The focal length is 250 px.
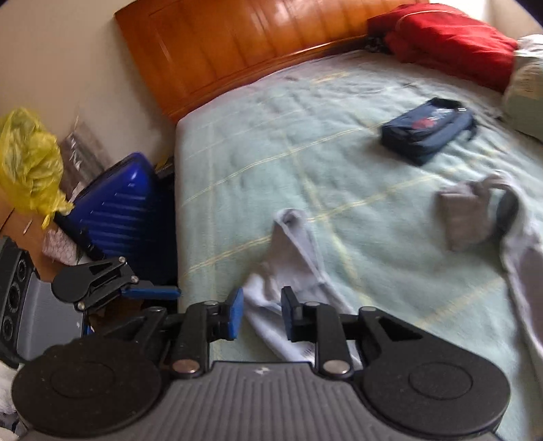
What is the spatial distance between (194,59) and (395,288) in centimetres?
95.9

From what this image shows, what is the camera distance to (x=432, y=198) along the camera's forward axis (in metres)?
0.255

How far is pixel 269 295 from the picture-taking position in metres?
0.212

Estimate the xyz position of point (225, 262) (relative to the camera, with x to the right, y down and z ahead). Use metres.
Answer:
(-0.053, 0.049, 0.289)

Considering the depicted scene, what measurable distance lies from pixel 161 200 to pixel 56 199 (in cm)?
35.4

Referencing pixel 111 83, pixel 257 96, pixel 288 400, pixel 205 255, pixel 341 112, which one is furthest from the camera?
pixel 111 83

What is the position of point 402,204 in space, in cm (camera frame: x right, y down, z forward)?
(15.0, -2.0, 26.5)

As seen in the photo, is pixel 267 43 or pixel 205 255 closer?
pixel 205 255

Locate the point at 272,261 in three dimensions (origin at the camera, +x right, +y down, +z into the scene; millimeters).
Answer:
(1, 39, 244)

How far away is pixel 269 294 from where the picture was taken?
0.699ft

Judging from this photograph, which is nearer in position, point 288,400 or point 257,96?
point 288,400

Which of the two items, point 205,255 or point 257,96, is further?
point 257,96

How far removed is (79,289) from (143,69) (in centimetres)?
88.9

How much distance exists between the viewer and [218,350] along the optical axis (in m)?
0.216

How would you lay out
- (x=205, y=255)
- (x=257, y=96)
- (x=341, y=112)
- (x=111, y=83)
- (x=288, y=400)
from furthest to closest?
(x=111, y=83) > (x=257, y=96) > (x=341, y=112) > (x=205, y=255) > (x=288, y=400)

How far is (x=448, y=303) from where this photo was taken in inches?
6.90

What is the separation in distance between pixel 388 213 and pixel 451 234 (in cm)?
7.6

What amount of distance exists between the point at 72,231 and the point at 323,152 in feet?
2.151

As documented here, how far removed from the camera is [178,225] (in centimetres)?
37.4

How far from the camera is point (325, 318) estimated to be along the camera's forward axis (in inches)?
3.16

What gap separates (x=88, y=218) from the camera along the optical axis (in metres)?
0.642

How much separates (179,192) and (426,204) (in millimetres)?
397

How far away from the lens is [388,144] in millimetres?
329
